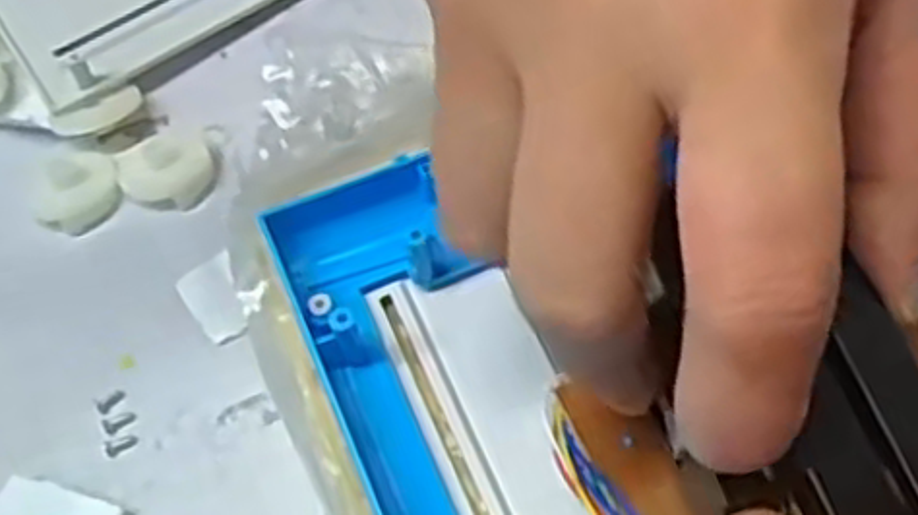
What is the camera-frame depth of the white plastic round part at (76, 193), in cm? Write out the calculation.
Opposite edges: (32, 193), (121, 193)
Actual size parallel to the image plane ≈ 2.2 cm
Apparent size = 121 - 32 = 89 px
Focal length ≈ 1200 px
Distance from the camera = focal length × actual size / apparent size = 1200 × 2.2 / 89 = 29.7 cm
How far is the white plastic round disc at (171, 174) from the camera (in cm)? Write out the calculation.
Opposite edges: (116, 168), (216, 168)
Actual size parallel to the image plane ≈ 2.6 cm
Apparent size = 216 - 116 = 100 px
Distance from the camera = focal length × actual size / apparent size = 1200 × 2.6 / 100 = 31.2 cm
